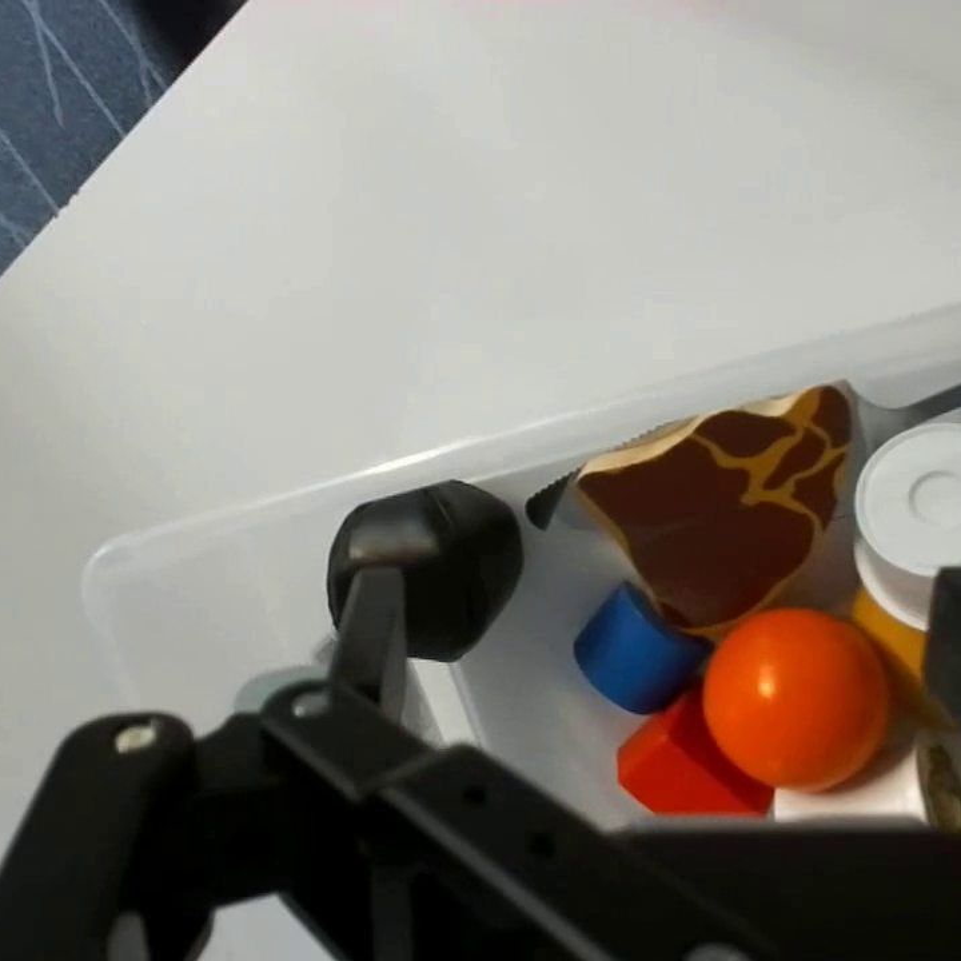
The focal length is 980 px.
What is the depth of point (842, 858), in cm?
9.2
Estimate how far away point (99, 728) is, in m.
0.11
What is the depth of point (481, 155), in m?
0.29
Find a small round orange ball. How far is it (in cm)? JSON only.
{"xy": [797, 698], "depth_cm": 26.2}
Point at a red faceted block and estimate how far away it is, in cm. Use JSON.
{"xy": [682, 769], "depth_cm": 29.2}
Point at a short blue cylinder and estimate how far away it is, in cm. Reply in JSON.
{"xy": [631, 652], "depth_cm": 30.2}
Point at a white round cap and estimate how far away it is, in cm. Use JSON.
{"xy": [950, 514], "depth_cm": 22.3}
